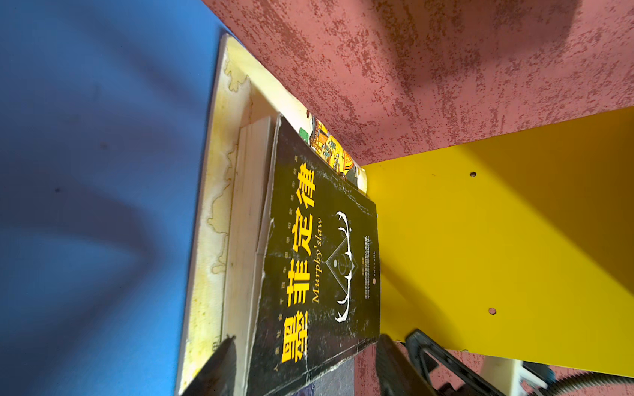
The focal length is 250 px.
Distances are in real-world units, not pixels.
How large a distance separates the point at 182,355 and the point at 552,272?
28.9 centimetres

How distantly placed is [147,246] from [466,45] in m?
0.335

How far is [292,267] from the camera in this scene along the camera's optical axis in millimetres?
146

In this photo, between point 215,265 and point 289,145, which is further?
point 289,145

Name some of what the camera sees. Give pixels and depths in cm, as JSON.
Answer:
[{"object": "large cream book", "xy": [218, 200], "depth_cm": 13.6}, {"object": "black book", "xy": [320, 254], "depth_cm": 17.8}]

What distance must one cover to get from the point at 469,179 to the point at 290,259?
9.00 inches

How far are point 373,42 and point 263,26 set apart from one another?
0.117m

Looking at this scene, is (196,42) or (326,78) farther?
(326,78)

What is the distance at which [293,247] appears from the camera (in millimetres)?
149

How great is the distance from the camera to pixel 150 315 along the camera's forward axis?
102mm

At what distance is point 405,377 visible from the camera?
7.2 cm

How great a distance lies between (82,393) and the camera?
81 mm

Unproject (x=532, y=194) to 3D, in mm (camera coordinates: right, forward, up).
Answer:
(203, 249, 3)

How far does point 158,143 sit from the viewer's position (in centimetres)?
11.4

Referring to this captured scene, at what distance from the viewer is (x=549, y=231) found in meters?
0.235

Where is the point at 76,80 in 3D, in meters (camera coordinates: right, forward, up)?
(-0.089, 0.091, 0.041)

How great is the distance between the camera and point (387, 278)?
295 mm

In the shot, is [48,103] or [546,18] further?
[546,18]
